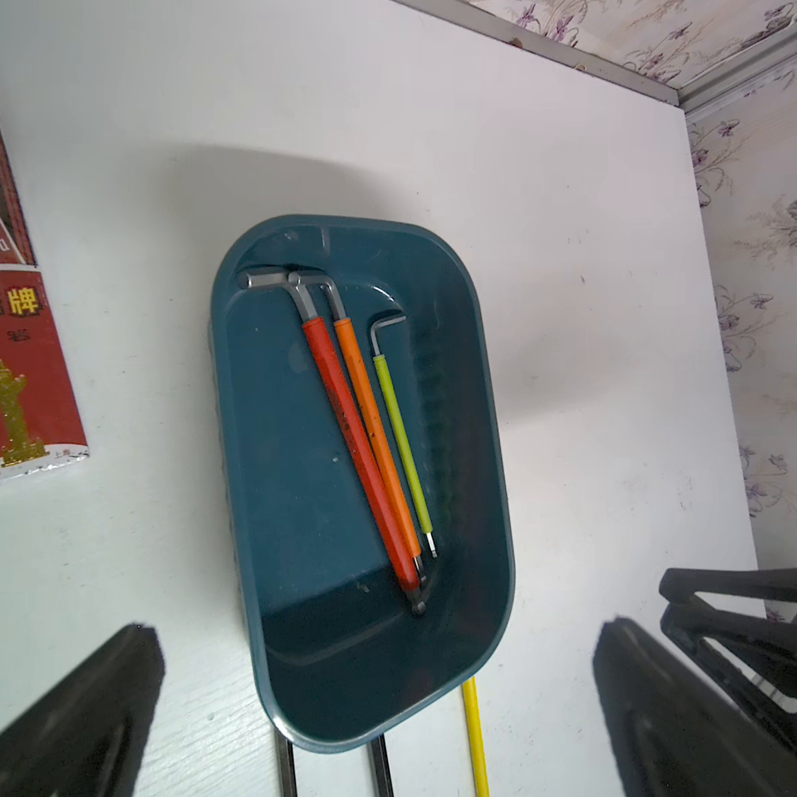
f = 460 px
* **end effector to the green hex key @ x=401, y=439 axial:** 8 inches.
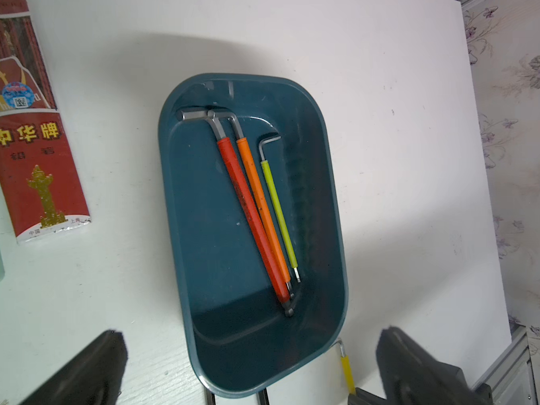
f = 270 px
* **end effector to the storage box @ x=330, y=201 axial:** 7 inches.
